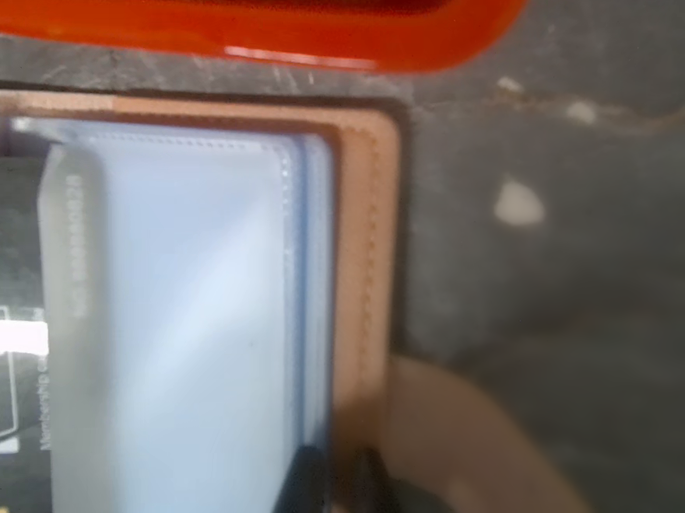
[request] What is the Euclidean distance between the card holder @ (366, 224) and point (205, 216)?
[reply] ~1.1 in
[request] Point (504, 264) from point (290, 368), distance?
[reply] Somewhere around 1.6 in.
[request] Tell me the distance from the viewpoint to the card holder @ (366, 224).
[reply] I'd say 3.6 in.
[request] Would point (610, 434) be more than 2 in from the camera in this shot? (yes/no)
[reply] Yes.
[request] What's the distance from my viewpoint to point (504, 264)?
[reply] Its depth is about 3.5 in.
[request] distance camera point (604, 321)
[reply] Estimated at 3.5 in.
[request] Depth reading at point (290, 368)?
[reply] 3.8 in.
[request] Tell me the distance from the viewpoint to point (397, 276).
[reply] Around 3.8 in.
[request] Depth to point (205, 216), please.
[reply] Maybe 3.7 in.
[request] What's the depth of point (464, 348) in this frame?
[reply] The depth is 3.8 in.
